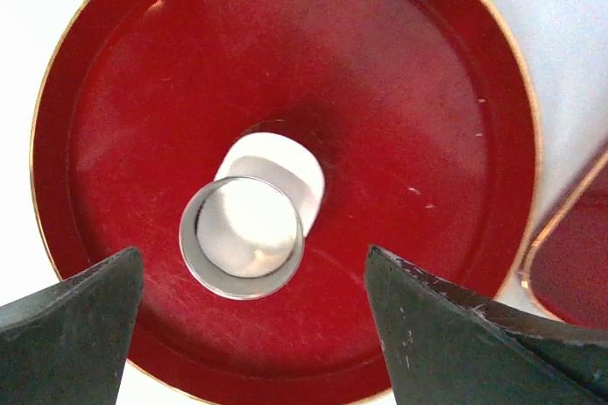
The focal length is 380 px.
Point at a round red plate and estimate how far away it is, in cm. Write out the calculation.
Pixel: (389, 74)
Edges: (36, 206), (530, 206)
Size in pixels = 530 − 36 = 494 px
Real size ≈ 29.5 cm
Depth = focal length × real size ÷ size in pixels = 380 × 29.5 ÷ 494 = 22.7 cm
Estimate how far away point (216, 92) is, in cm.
24.2
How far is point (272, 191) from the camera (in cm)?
22.5
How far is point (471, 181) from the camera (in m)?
0.237
